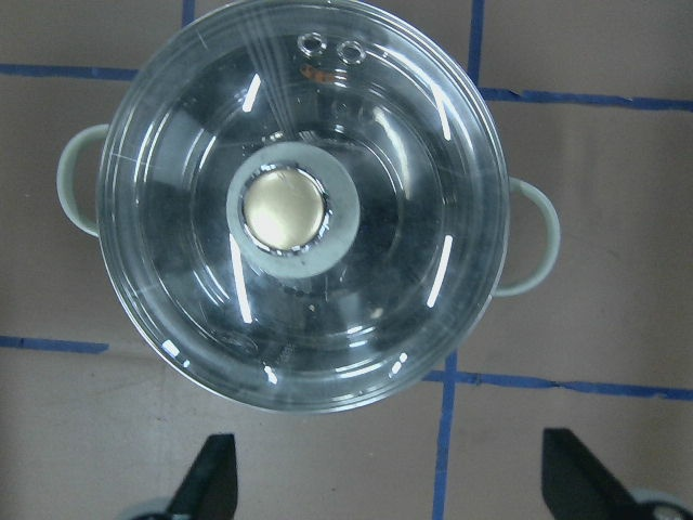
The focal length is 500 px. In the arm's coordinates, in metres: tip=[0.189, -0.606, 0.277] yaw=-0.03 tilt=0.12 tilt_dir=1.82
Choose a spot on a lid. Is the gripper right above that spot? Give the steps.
Lid: pixel (304, 183)
Spot straight below the gripper: (377, 353)
Offset right in the image ≈ -0.033 m
Offset up in the image ≈ 0.094 m
Image right, in the arm's axes = (cos(yaw), sin(yaw)) = (cos(-0.03), sin(-0.03)) = (1.000, -0.030)
Image up, in the arm's axes = (-sin(yaw), cos(yaw)) = (0.030, 1.000)
Move = offset right · image right + offset up · image up = -0.033 · (1.000, -0.030) + 0.094 · (0.030, 1.000) = (-0.030, 0.095) m
Goal = tip + move = (0.189, -0.606) + (-0.030, 0.095) = (0.159, -0.511) m
Length of the move = √((-0.030)² + 0.095²) = 0.100 m
Lined up (within 0.02 m)? 0.100 ≥ 0.02, so no
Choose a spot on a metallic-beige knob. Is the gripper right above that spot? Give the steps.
Metallic-beige knob: pixel (283, 200)
Spot straight below the gripper: (377, 353)
Offset right in the image ≈ -0.043 m
Offset up in the image ≈ 0.087 m
Image right, in the arm's axes = (cos(yaw), sin(yaw)) = (cos(-0.03), sin(-0.03)) = (1.000, -0.030)
Image up, in the arm's axes = (-sin(yaw), cos(yaw)) = (0.030, 1.000)
Move = offset right · image right + offset up · image up = -0.043 · (1.000, -0.030) + 0.087 · (0.030, 1.000) = (-0.040, 0.088) m
Goal = tip + move = (0.189, -0.606) + (-0.040, 0.088) = (0.149, -0.518) m
Length of the move = √((-0.040)² + 0.088²) = 0.097 m
Lined up (within 0.02 m)? 0.097 ≥ 0.02, so no
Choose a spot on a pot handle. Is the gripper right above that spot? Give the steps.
Pot handle: pixel (92, 134)
Spot straight below the gripper: (377, 353)
Offset right in the image ≈ -0.171 m
Offset up in the image ≈ 0.140 m
Image right, in the arm's axes = (cos(yaw), sin(yaw)) = (cos(-0.03), sin(-0.03)) = (1.000, -0.030)
Image up, in the arm's axes = (-sin(yaw), cos(yaw)) = (0.030, 1.000)
Move = offset right · image right + offset up · image up = -0.171 · (1.000, -0.030) + 0.140 · (0.030, 1.000) = (-0.167, 0.145) m
Goal = tip + move = (0.189, -0.606) + (-0.167, 0.145) = (0.022, -0.461) m
Length of the move = √((-0.167)² + 0.145²) = 0.221 m
Lined up (within 0.02 m)? 0.221 ≥ 0.02, so no
